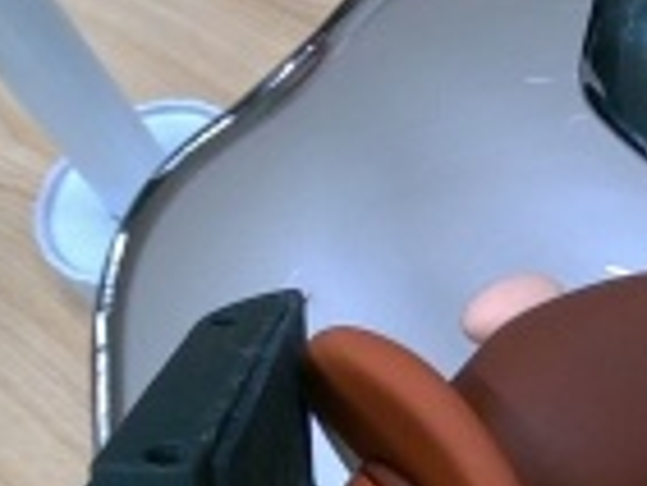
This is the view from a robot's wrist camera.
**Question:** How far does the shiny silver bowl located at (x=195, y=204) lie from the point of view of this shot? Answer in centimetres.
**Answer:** About 15.4 centimetres from the camera.

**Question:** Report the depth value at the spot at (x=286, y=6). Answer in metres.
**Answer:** I'd say 0.305 metres.

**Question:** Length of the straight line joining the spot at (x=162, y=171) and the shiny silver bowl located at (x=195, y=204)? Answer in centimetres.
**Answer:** approx 0.7 centimetres

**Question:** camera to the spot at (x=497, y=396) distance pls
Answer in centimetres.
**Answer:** Its depth is about 8.7 centimetres.

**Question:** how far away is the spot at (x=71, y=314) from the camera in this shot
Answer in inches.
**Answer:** Around 10.5 inches.

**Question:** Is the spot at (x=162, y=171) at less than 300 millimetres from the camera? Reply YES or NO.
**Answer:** YES

